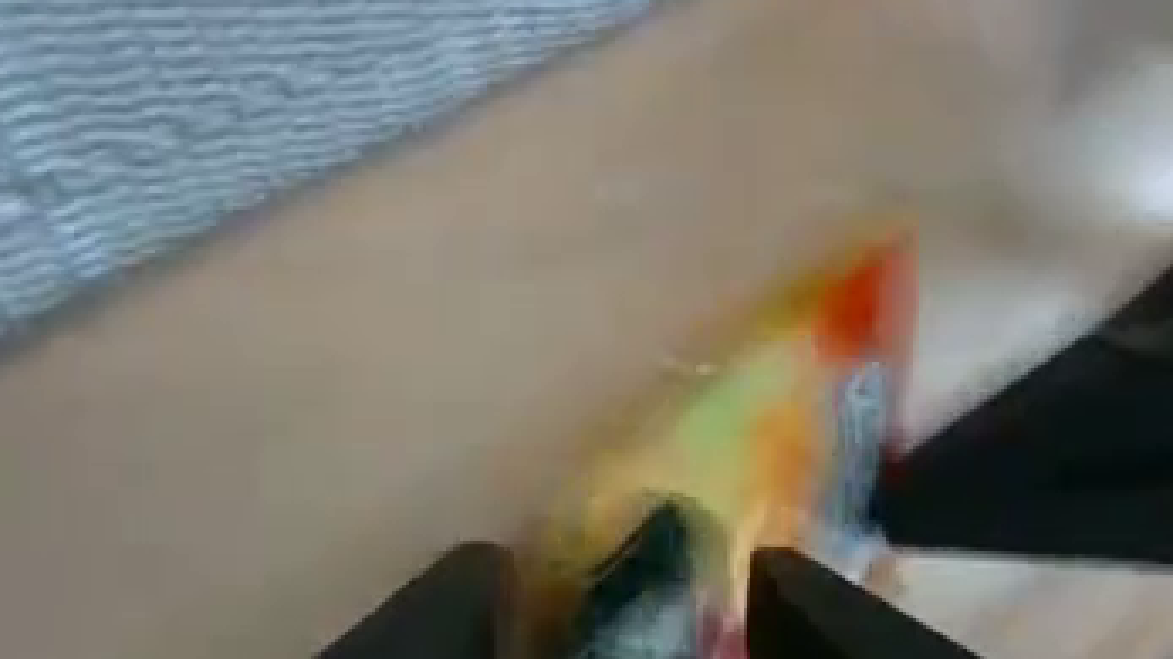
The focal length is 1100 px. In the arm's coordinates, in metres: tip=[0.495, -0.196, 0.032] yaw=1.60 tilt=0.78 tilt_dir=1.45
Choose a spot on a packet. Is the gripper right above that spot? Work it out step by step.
Packet: at (687, 589)
Where the gripper would land: (547, 550)
Offset right in the image ≈ 0.018 m
Offset up in the image ≈ -0.012 m
Image right, in the arm's axes = (cos(yaw), sin(yaw)) = (cos(1.60), sin(1.60)) = (-0.029, 1.000)
Image up, in the arm's axes = (-sin(yaw), cos(yaw)) = (-1.000, -0.029)
Move = offset right × image right + offset up × image up = 0.018 × (-0.029, 1.000) + (-0.012) × (-1.000, -0.029) = (0.011, 0.018) m
Goal = tip + move = (0.495, -0.196) + (0.011, 0.018) = (0.506, -0.178) m
Length of the move = √(0.011² + 0.018²) = 0.021 m
Lined up (within 0.02 m)? 0.021 ≥ 0.02, so no
